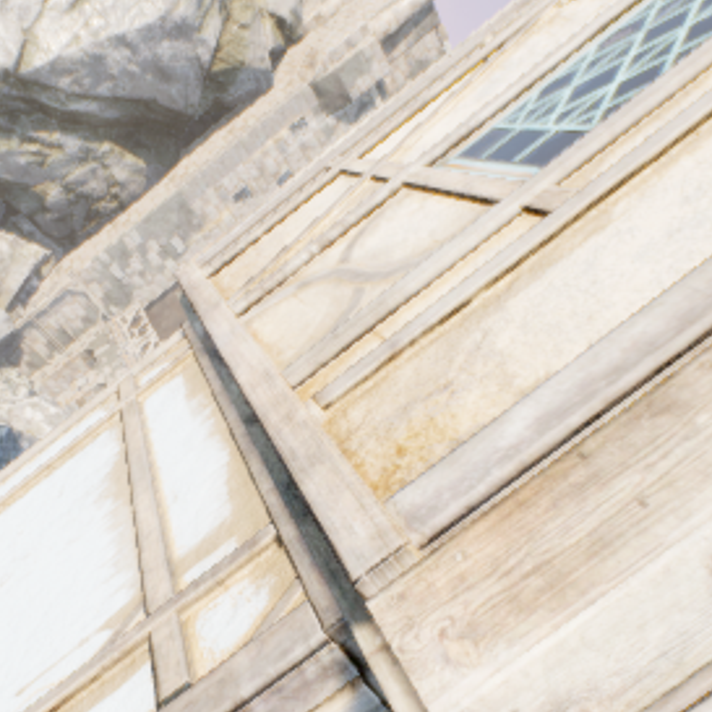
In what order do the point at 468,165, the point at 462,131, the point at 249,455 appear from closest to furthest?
1. the point at 249,455
2. the point at 468,165
3. the point at 462,131

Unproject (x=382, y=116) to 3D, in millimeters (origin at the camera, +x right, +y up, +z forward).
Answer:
(106, 1224, 4647)

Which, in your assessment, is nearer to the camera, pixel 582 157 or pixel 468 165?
pixel 582 157

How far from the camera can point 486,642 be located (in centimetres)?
129

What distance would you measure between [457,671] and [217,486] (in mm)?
1621

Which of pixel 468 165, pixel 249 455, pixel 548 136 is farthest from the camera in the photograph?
pixel 468 165

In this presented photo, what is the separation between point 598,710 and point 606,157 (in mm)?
1705

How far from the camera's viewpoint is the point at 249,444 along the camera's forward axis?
276 cm

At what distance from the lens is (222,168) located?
1336 inches

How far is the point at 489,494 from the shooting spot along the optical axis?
1.55 metres

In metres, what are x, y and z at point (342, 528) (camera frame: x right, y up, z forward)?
(-0.03, -0.36, 1.67)

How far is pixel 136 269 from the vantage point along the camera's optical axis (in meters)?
34.1

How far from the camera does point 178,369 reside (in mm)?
4042

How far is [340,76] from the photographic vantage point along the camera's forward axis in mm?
34034

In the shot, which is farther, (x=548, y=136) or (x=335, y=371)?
(x=548, y=136)

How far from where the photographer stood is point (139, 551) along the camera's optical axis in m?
2.62

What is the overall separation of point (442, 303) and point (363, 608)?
3.05 feet

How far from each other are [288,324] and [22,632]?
4.72 feet

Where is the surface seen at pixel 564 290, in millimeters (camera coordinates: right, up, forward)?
(477, 137, 2068)

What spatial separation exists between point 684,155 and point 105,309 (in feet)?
111

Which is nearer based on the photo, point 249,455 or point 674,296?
point 674,296

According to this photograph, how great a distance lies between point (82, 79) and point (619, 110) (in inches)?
1202

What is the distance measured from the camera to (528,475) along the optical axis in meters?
1.56
